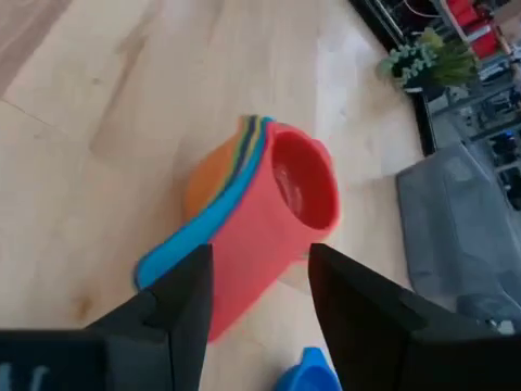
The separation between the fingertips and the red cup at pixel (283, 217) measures 2.2in.
